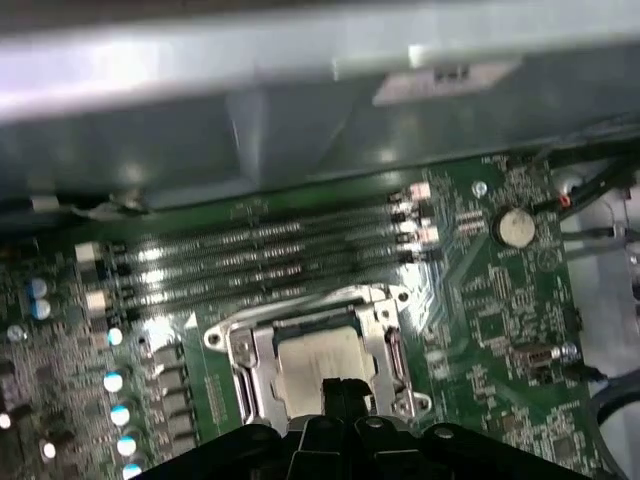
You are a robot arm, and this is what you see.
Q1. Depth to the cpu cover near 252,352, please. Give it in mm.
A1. 184 millimeters

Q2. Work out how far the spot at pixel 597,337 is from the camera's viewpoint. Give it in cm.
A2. 23.3 centimeters

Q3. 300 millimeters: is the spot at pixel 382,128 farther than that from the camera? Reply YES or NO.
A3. NO

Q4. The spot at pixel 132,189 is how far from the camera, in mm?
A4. 153 millimeters

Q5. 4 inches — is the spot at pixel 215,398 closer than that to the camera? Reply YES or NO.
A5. NO

